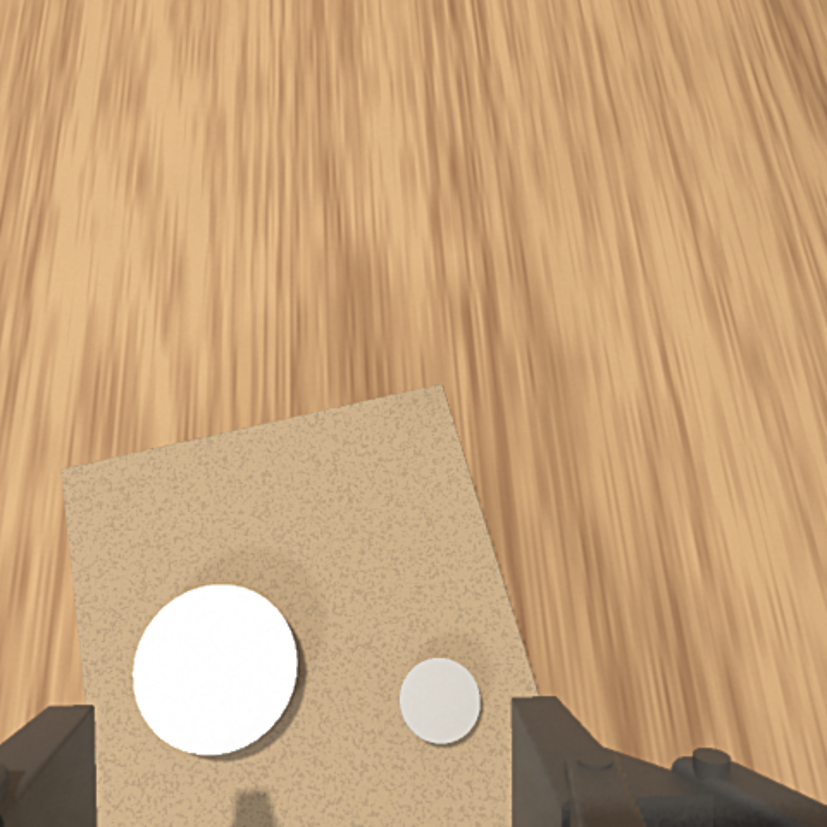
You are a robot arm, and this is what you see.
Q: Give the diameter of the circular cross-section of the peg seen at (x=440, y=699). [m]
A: about 0.021 meters
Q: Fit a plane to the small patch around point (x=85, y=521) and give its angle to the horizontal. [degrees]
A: about 0°
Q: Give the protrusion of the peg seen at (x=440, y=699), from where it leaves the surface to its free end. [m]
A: about 0.006 meters
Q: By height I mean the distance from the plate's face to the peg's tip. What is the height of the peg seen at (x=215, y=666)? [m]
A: about 0.010 meters
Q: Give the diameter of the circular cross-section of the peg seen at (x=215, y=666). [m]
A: about 0.042 meters
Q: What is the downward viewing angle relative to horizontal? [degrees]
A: about 67°
